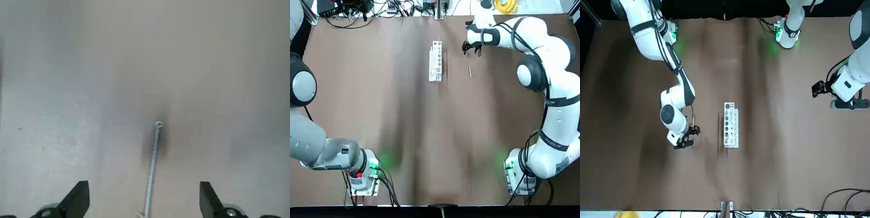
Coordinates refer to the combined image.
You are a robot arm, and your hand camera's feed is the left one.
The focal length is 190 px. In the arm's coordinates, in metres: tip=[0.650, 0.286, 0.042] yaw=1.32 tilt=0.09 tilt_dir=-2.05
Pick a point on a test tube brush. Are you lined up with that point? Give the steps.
Test tube brush: pixel (151, 166)
Spot straight below the gripper: (151, 167)
Offset right in the image: about 0.001 m
Offset up in the image: about 0.001 m
Image right, in the arm's axes = (cos(yaw), sin(yaw)) = (cos(1.32), sin(1.32)) = (0.248, 0.969)
Image up, in the arm's axes = (-sin(yaw), cos(yaw)) = (-0.969, 0.248)
Move = offset right * image right + offset up * image up = 0.001 * (0.248, 0.969) + 0.001 * (-0.969, 0.248) = (-0.001, 0.001) m
New position = tip + move = (0.650, 0.286) + (-0.001, 0.001) = (0.649, 0.287) m
Distance to move = sqrt((-0.001)^2 + 0.001^2) = 0.001 m
Lined up (within 0.02 m)? 0.001 < 0.02, so yes
